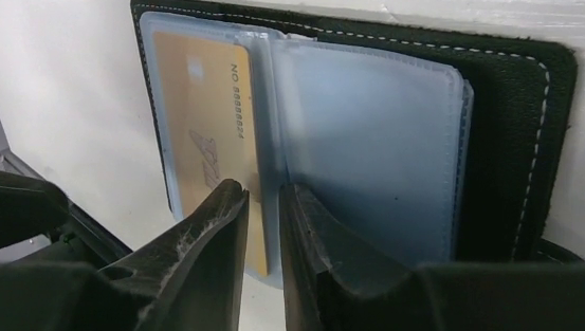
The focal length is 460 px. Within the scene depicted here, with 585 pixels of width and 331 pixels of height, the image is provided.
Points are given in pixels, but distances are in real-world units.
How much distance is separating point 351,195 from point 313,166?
0.015 metres

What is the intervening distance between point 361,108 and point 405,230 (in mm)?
33

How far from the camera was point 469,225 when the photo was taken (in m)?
0.108

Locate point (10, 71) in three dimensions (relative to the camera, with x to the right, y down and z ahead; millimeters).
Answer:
(-264, -88, 407)

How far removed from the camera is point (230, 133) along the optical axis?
15.5cm

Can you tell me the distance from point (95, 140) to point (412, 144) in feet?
0.803

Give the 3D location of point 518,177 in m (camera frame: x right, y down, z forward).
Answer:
(0.047, 0.002, 0.096)

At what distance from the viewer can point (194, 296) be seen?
65 millimetres

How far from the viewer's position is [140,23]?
6.87 inches

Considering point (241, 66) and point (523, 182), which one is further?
point (241, 66)

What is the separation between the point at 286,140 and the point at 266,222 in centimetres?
3.6

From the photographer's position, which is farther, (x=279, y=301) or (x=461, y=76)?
(x=279, y=301)

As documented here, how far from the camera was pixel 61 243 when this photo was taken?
14.90 inches

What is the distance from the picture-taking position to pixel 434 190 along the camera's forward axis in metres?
0.108

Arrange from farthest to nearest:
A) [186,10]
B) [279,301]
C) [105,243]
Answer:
[105,243] > [279,301] > [186,10]

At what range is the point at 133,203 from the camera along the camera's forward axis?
0.923 ft

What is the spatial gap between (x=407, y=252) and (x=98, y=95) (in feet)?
0.698

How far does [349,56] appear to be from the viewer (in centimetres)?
11.1

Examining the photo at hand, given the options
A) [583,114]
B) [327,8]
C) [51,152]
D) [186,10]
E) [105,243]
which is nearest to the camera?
[583,114]

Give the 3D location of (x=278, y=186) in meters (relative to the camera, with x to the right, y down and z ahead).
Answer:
(-0.005, 0.007, 0.152)

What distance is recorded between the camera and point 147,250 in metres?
0.086

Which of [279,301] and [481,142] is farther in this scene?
[279,301]
